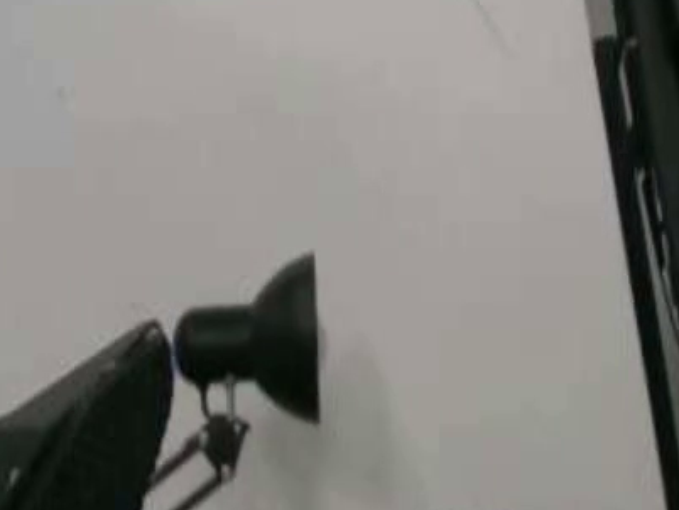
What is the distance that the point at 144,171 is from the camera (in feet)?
3.253

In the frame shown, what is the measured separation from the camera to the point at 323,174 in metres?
0.944

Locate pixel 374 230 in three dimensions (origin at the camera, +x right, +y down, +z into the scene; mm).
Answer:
(42, -20, 926)

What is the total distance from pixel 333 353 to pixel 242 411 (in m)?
0.116

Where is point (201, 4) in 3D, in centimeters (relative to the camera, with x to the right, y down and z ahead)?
(-15.8, -22.2, 99.2)

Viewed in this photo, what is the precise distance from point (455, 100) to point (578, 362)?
25.8cm

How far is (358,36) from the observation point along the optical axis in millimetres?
947

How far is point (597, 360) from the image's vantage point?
860mm

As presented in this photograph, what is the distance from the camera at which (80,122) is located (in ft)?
3.327

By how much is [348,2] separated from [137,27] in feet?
0.840

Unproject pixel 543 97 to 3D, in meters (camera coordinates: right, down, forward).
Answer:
(0.229, -0.132, 0.894)

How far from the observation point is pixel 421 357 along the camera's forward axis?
90.5cm

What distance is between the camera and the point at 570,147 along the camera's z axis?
883mm

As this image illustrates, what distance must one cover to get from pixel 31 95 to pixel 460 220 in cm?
53.1

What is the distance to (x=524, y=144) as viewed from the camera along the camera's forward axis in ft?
2.937

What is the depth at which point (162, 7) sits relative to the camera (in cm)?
100.2
